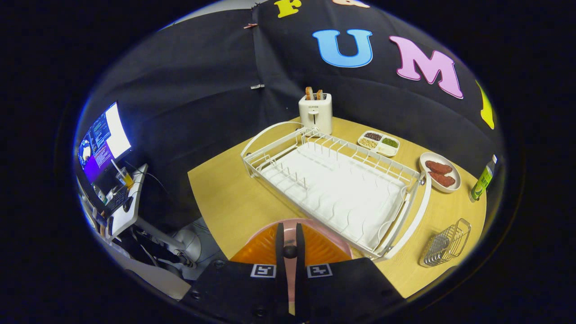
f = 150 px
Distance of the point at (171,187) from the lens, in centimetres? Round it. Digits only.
79
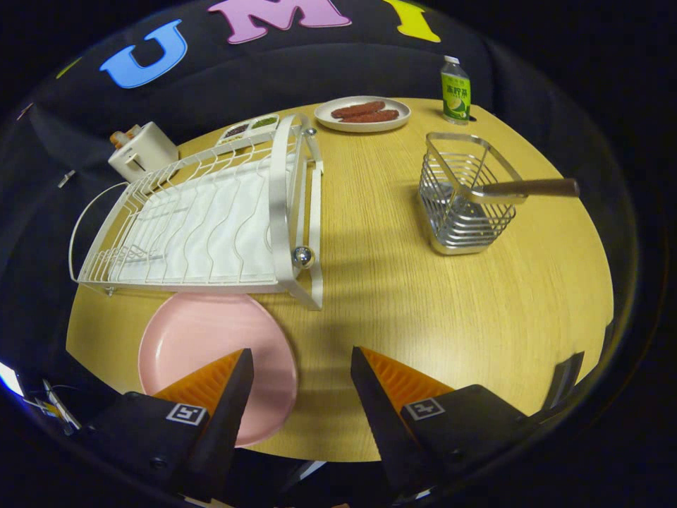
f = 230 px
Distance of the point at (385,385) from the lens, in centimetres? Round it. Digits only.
9
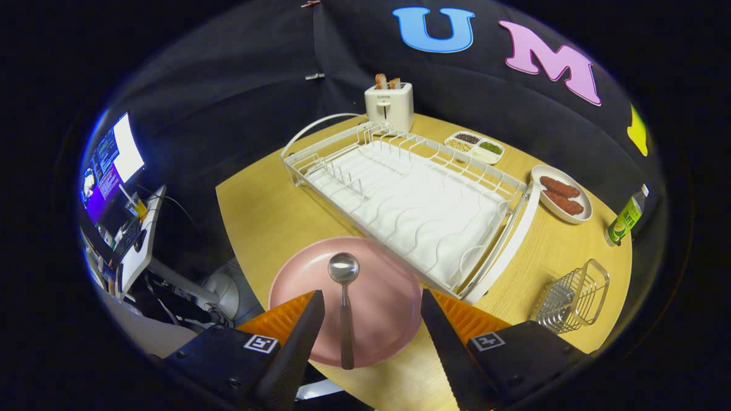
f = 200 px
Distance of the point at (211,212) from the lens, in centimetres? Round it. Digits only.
86
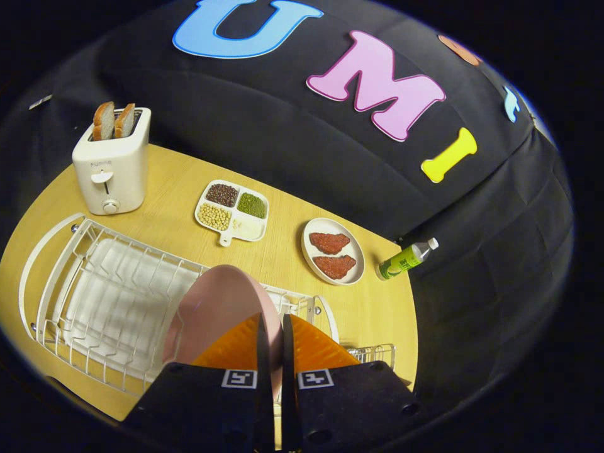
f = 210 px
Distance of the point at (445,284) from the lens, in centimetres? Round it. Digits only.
87
